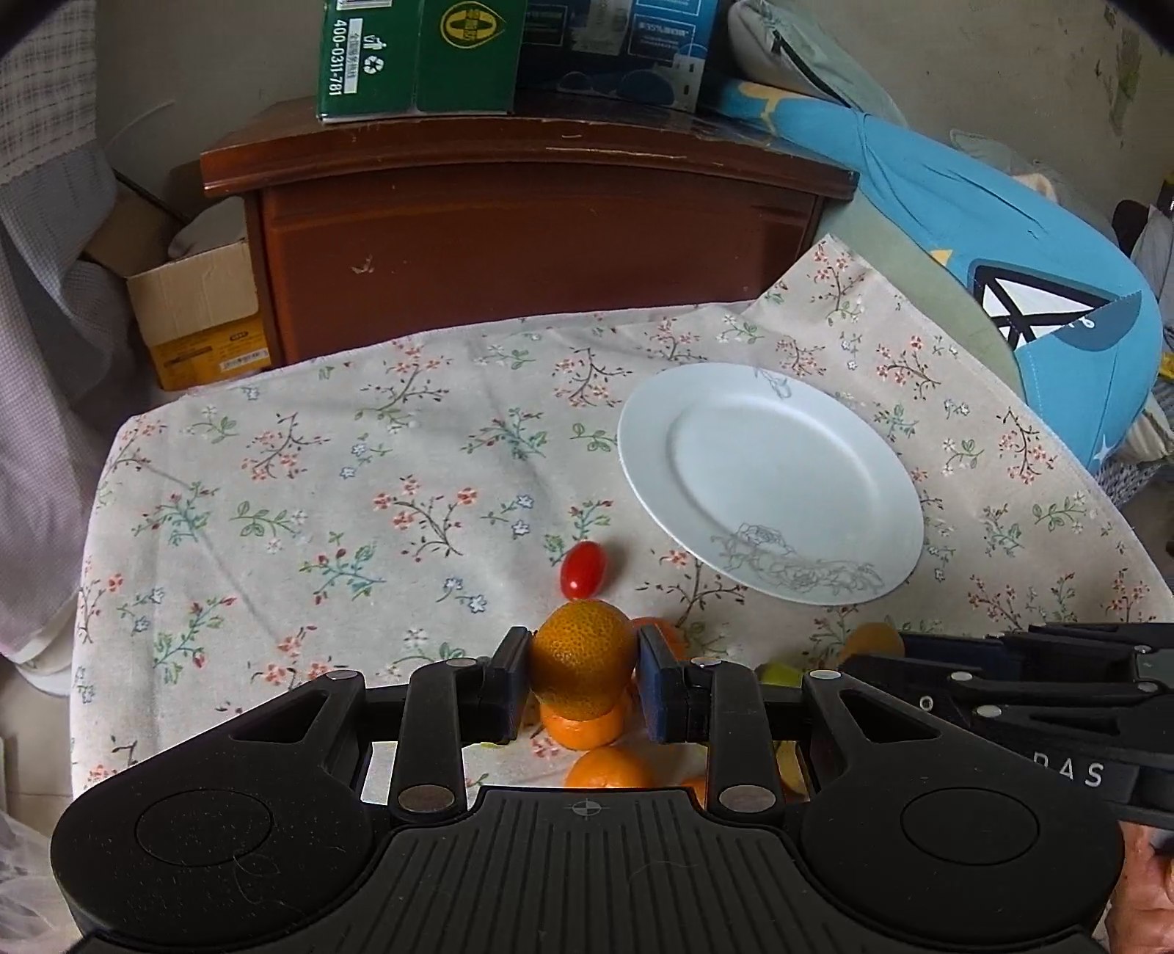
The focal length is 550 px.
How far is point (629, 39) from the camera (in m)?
0.412
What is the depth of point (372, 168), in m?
0.252
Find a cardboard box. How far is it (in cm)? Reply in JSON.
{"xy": [393, 57], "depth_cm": 21.0}
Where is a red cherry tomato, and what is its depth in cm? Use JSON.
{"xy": [580, 577], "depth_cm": 24.6}
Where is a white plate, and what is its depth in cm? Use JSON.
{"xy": [752, 468], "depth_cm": 33.0}
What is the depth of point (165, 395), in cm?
41.1
